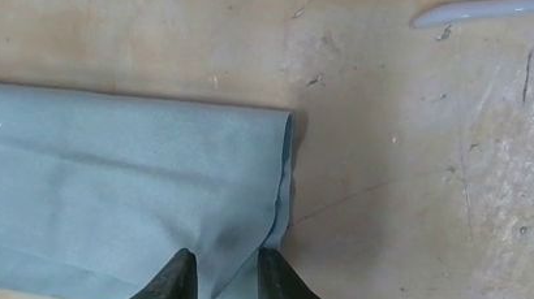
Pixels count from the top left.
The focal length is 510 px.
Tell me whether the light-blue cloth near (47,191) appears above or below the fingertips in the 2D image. above
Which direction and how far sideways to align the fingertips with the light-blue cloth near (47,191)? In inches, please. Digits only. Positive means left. 2.4
